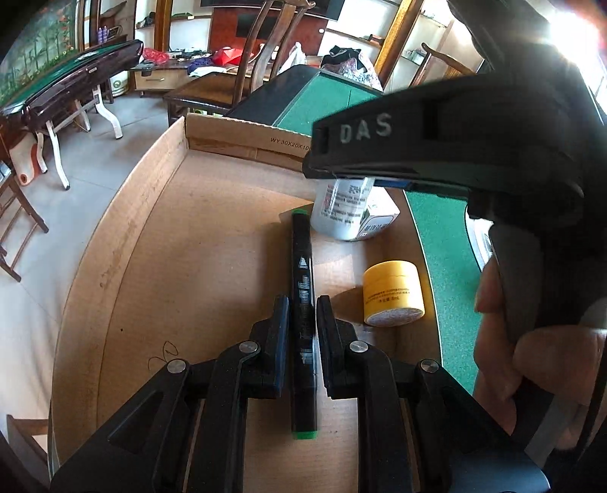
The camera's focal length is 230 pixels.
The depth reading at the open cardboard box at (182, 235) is 0.14 m.
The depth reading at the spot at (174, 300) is 0.12 m.
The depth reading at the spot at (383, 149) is 0.05 m.
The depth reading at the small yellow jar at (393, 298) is 0.13 m.
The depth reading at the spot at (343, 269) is 0.17 m.
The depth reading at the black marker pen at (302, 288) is 0.13 m.
